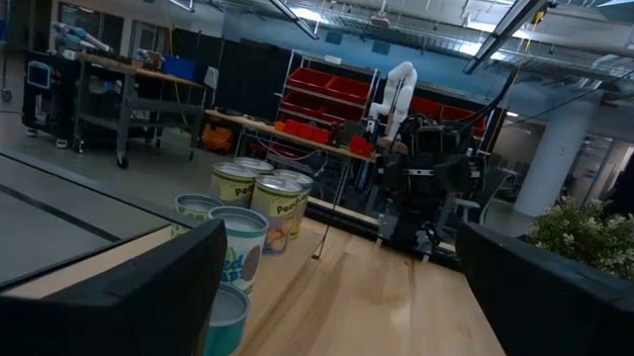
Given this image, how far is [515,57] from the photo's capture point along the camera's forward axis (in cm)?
421.3

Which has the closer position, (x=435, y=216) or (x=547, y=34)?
(x=435, y=216)

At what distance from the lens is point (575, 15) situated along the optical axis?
3477 mm

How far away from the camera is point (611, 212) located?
0.585 meters

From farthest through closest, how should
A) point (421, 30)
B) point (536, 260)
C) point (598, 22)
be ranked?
1. point (421, 30)
2. point (598, 22)
3. point (536, 260)

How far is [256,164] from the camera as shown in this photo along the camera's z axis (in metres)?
0.542

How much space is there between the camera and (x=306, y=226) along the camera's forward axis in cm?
71.4

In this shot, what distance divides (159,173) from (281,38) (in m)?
2.764

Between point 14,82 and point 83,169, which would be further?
point 14,82

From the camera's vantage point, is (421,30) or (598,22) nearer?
(598,22)

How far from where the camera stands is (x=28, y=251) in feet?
5.269

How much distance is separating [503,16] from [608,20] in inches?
40.78

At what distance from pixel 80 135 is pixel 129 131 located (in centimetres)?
54.3

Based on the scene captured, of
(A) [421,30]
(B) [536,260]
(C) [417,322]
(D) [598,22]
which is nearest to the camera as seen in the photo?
(B) [536,260]

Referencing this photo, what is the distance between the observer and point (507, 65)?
446.8 centimetres

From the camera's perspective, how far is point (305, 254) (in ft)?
1.581

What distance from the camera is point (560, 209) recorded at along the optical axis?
0.559m

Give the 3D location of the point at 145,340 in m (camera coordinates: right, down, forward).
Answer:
(-0.034, 0.032, 0.063)

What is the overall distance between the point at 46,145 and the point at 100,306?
4.068 meters

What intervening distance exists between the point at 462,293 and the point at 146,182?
294.4cm

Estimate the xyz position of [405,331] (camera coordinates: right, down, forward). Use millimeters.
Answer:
(121, 208, 438)

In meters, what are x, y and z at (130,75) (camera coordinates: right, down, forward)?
(-1.865, -1.029, 3.280)

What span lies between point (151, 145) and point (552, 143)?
17.056ft
